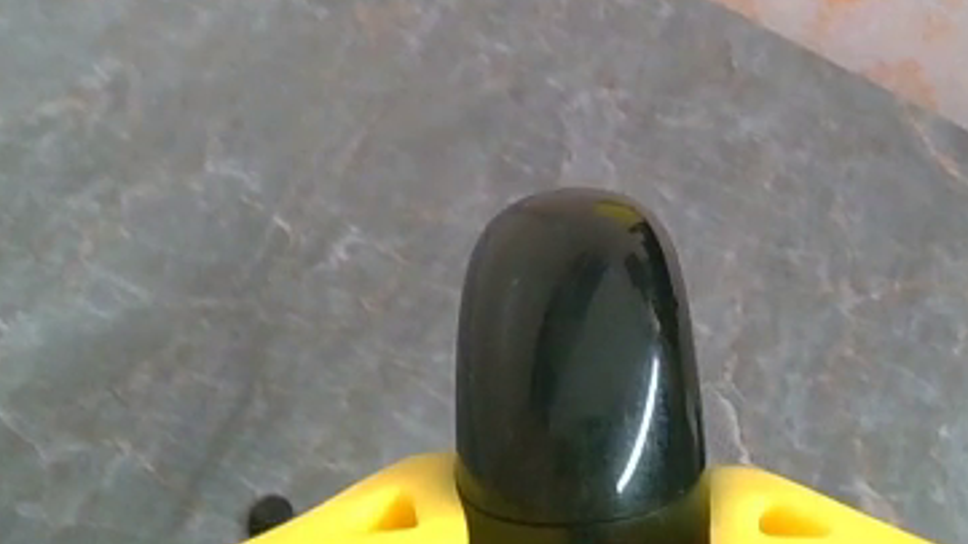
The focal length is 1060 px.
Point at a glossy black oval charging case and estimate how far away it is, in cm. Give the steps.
Position in the image: (577, 379)
Opposite edges: (460, 481), (703, 459)
Apparent span = √((703 - 460)² + (481 - 459)²) = 244 px
Physical span ≈ 1.8 cm
Distance = focal length · physical span / apparent span = 1060 · 1.8 / 244 = 7.8 cm
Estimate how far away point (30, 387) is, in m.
0.366
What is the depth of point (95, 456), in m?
0.353
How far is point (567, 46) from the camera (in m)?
0.625
